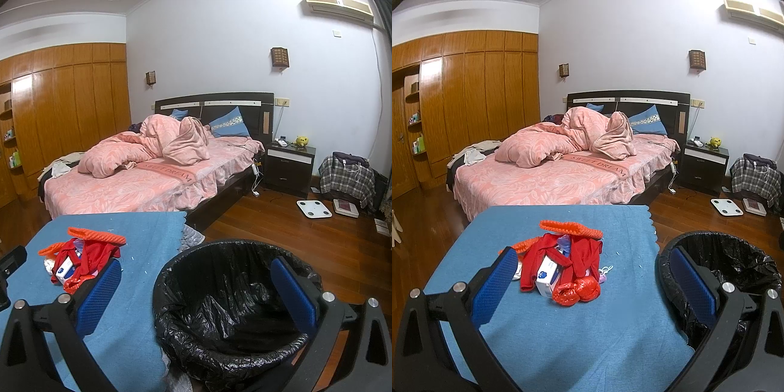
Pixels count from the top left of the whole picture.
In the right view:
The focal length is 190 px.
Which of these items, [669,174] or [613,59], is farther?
[613,59]

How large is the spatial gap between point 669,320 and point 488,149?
1896mm

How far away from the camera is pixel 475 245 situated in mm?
450

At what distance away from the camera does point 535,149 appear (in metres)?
1.081

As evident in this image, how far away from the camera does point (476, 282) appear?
0.230 ft

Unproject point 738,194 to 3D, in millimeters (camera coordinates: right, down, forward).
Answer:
(1606, -24, 1497)

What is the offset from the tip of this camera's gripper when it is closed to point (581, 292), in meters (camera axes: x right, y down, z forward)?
(-0.017, 0.131, 0.162)

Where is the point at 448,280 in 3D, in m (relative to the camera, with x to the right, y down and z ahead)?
(-0.351, 0.206, 0.327)

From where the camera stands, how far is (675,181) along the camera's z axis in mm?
1868

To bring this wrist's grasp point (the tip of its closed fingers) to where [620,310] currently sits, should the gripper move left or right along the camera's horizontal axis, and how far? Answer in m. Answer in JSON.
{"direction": "right", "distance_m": 0.053}

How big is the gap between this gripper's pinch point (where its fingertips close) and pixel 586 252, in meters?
0.241

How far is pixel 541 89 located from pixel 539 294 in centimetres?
381.9

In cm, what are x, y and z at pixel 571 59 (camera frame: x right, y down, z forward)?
(-29.4, -229.4, 250.7)

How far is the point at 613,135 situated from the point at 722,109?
4.836ft

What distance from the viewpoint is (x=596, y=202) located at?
0.904 m

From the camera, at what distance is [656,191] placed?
1576 millimetres

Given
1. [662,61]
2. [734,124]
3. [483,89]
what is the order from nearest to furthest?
[734,124]
[662,61]
[483,89]

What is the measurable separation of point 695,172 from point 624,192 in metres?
1.085

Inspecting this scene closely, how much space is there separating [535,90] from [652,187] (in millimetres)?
3139

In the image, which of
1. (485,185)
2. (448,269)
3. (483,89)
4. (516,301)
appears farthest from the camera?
(483,89)

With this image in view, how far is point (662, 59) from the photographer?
5.540ft

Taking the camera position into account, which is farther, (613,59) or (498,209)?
(613,59)

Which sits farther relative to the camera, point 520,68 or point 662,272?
point 520,68

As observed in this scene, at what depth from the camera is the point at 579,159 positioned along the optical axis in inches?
49.27

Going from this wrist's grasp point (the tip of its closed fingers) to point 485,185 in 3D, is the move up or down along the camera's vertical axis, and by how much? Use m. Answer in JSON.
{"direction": "up", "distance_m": 0.095}

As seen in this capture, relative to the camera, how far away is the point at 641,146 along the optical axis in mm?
1586

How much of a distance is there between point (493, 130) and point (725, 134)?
11.445ft
